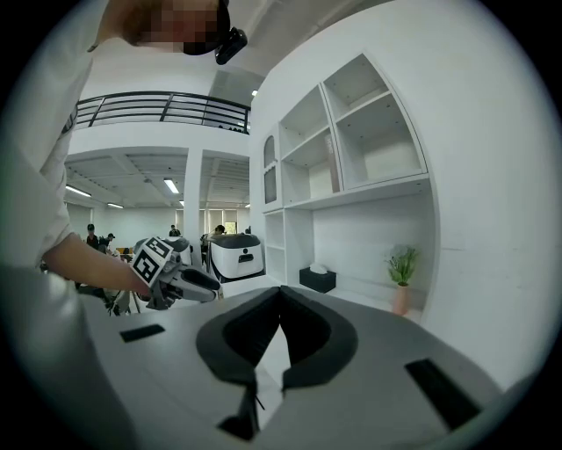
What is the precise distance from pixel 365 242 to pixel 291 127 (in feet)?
2.994

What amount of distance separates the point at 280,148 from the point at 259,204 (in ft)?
3.047

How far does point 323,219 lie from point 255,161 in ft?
4.695

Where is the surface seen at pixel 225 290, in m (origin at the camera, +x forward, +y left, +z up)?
(0.757, 0.357, -0.429)

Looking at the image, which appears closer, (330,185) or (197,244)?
(330,185)

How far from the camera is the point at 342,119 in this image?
433 millimetres

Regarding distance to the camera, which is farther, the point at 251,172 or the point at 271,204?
the point at 251,172

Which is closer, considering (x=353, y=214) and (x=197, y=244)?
(x=353, y=214)

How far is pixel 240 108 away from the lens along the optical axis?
2.108 metres

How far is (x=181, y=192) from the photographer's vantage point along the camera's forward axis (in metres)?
3.692

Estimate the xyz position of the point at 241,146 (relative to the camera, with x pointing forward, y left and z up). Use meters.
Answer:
(1.949, 0.658, 1.260)

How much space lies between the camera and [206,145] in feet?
5.498

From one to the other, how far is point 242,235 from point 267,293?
133.5cm

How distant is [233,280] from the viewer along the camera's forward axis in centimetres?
116.8

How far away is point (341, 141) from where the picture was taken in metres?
0.467

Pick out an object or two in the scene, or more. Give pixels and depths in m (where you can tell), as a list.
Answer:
- white desk [366,297]: 0.555 m
- black tissue box [317,279]: 0.714 m
- potted plant [401,279]

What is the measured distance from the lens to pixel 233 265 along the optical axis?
3.840ft

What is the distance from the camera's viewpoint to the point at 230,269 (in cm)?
115.7
